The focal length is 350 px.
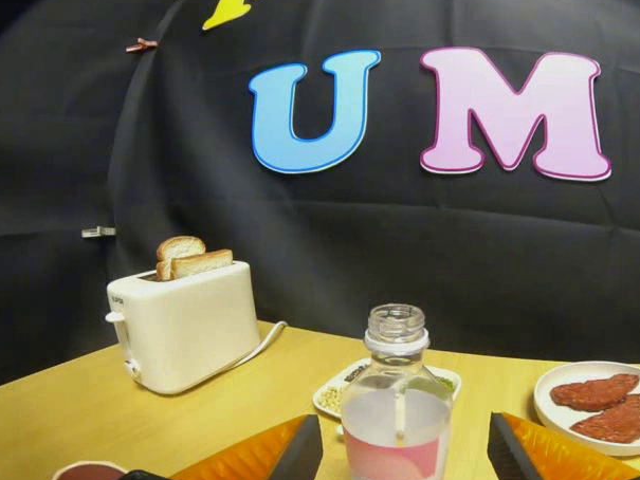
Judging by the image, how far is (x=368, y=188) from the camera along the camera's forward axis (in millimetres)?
623

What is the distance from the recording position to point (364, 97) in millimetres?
616

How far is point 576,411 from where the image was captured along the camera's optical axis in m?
0.239

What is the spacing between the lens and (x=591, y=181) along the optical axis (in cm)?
42.9

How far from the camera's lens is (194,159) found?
2.790 feet

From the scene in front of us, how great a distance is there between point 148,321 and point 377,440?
13.97 inches

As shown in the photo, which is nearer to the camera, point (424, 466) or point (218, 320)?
point (424, 466)

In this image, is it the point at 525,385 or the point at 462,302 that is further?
the point at 462,302

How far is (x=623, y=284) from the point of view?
0.406 m

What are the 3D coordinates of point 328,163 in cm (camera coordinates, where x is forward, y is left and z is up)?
(66.1, -1.1, 17.0)

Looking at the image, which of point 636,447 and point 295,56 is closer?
point 636,447

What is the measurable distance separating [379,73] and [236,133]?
1.175 ft

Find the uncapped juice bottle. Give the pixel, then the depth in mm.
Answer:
(396, 445), 125 mm

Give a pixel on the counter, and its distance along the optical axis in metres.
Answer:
(169, 413), 0.371 metres

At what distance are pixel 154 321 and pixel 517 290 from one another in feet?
1.807

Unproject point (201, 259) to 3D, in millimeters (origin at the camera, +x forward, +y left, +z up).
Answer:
(485, 174, -28)

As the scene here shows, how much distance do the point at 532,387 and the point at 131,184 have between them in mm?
1190

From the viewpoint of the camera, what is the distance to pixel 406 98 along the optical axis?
22.69 inches

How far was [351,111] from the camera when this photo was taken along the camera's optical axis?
0.630 meters
